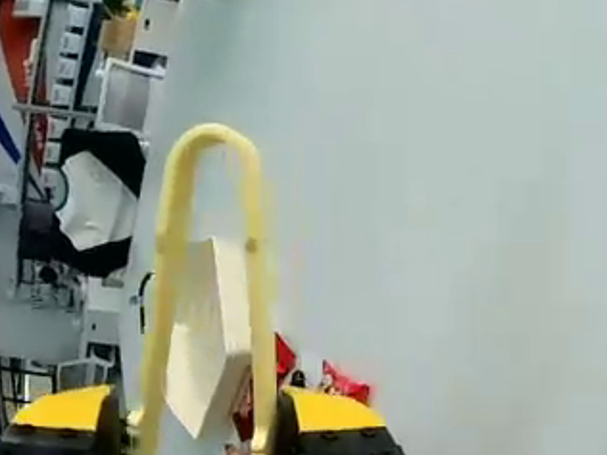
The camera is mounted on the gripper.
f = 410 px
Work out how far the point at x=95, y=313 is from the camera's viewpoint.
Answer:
3076 mm.
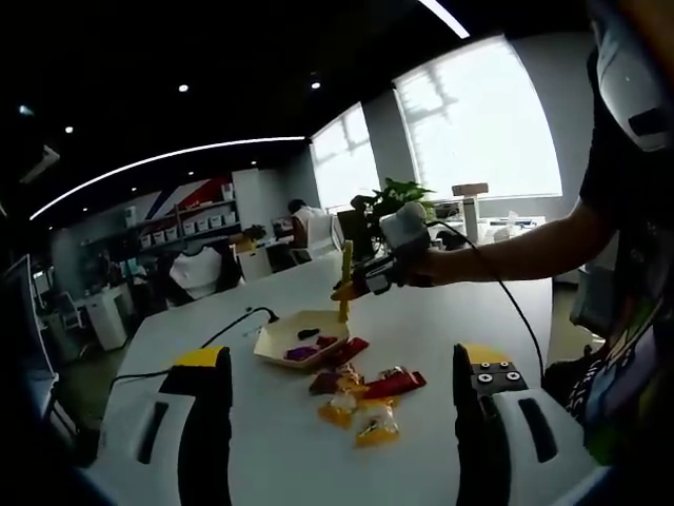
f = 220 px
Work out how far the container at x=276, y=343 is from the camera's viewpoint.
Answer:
452 mm.
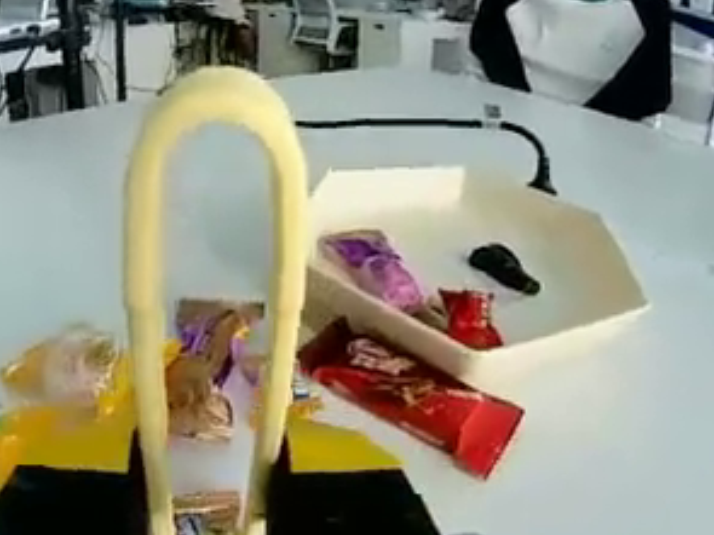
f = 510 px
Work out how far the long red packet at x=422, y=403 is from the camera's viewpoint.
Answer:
193 mm.
